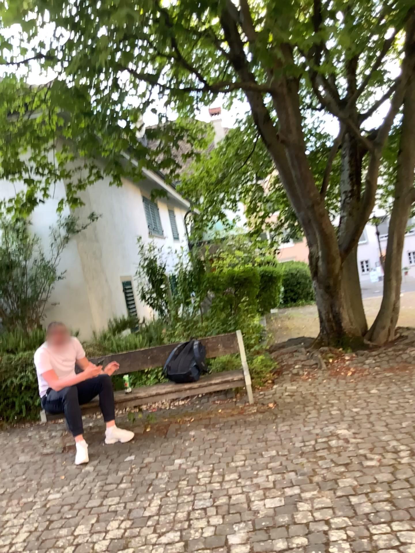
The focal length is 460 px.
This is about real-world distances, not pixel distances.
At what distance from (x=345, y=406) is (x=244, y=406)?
1.08m

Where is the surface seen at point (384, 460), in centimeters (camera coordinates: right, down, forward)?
(117, 125, 303)

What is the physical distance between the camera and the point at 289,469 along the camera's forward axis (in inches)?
123

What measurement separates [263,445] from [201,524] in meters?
1.19

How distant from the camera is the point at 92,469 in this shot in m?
3.72

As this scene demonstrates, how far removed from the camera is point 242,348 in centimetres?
469

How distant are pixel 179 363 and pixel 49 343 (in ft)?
4.14

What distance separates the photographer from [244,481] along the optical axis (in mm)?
3023

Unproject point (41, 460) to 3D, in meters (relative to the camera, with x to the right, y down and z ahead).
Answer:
(-1.51, 1.73, 4.18)

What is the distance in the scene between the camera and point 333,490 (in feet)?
8.93

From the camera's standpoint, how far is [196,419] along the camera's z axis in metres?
4.70

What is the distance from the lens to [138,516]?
9.14 feet

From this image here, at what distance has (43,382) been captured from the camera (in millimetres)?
4125

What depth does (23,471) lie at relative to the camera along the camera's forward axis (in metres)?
3.97

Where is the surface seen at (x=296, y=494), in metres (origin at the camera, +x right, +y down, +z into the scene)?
(0.53, 1.34, 2.74)
